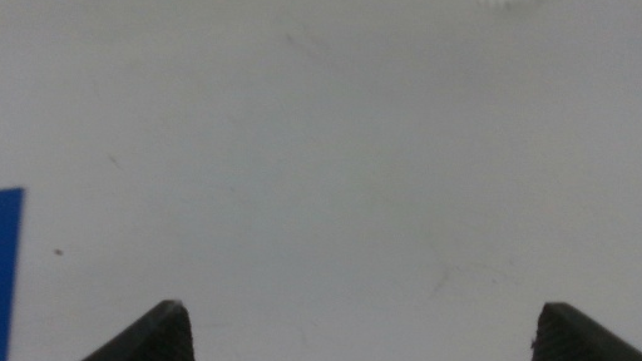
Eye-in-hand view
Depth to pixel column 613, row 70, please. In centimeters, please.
Approx. 34.0 centimeters
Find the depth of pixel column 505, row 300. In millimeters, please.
Approx. 292 millimeters
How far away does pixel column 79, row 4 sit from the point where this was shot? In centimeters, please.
Approx. 39.8 centimeters
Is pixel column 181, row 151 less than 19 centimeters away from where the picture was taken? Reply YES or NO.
NO
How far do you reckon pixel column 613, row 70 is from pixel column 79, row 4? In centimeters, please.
Approx. 35.1 centimeters
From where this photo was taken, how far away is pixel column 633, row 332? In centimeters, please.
Approx. 28.1 centimeters
